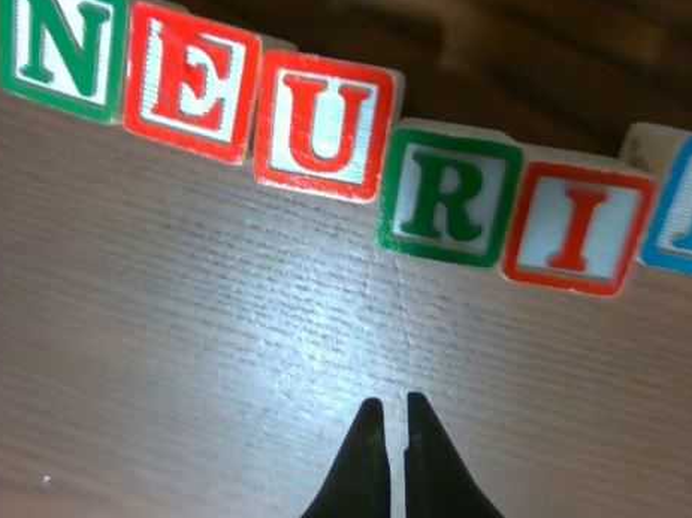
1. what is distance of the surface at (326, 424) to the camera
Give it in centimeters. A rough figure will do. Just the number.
17
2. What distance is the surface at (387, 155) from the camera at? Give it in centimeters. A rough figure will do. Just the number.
11
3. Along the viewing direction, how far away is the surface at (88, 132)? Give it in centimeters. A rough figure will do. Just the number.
15
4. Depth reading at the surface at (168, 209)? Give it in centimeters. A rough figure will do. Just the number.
16
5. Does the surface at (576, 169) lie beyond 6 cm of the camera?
yes
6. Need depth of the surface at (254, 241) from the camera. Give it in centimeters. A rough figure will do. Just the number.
16
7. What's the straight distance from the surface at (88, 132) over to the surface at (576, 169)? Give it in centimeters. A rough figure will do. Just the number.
14
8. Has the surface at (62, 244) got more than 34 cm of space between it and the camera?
no
